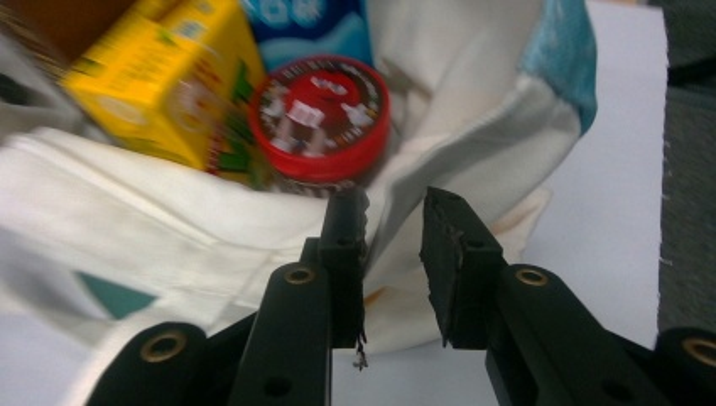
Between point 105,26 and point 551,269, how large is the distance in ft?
0.80

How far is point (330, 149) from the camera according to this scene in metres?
0.15

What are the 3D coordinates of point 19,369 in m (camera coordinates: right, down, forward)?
(-0.175, 0.087, 0.190)

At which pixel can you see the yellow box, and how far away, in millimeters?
(159,83), 129 millimeters

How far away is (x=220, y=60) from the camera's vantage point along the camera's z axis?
5.97 inches

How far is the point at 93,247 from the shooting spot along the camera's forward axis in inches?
5.97

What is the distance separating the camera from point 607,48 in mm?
279

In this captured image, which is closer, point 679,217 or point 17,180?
point 17,180

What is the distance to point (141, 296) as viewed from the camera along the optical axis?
0.16 metres

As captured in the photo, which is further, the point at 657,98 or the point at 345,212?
the point at 657,98

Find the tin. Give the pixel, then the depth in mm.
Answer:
(326,119), 161 mm

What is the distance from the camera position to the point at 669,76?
106.9cm

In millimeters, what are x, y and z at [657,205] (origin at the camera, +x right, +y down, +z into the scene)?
(177, 2, 215)

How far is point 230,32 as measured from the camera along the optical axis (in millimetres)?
153

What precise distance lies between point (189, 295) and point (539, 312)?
149 mm

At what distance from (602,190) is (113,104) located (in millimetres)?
254

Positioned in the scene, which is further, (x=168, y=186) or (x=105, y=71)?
(x=168, y=186)

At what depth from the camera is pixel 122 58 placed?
13.6 cm

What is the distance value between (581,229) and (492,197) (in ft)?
0.39
